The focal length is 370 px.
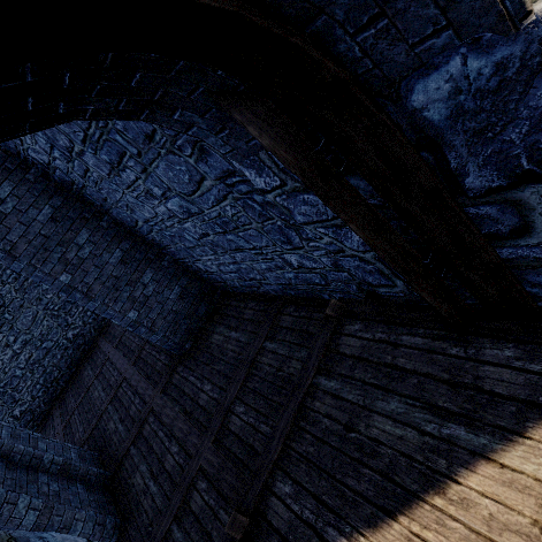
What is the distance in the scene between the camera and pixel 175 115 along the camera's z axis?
245cm

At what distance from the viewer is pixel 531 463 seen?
2358 mm

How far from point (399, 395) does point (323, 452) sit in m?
0.96

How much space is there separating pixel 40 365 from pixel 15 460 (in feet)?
33.6

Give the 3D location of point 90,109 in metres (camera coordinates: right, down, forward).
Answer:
(-1.09, -0.97, 2.24)

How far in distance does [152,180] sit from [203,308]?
460 centimetres

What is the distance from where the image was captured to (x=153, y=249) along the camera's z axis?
8274mm

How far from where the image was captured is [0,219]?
683cm

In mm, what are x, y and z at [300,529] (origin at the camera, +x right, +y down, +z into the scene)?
(272, 2339, 3331)

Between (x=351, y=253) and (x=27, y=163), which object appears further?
(x=27, y=163)

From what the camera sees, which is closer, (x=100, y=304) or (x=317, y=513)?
(x=317, y=513)

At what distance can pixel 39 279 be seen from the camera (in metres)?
7.25

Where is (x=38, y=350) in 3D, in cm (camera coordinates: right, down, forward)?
(-983, 336, 1584)

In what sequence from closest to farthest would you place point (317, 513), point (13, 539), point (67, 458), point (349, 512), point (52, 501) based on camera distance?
point (13, 539) < point (349, 512) < point (317, 513) < point (52, 501) < point (67, 458)

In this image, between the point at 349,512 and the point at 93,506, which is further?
the point at 93,506

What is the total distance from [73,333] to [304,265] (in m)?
15.1

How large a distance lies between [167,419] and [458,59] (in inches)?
304

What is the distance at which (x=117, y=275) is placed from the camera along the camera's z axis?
7.88m

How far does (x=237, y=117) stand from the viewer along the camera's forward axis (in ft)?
6.92

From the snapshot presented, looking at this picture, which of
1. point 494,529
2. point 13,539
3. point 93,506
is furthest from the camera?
point 93,506

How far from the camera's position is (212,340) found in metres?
8.06

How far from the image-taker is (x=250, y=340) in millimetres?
6884

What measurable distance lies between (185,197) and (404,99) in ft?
11.5
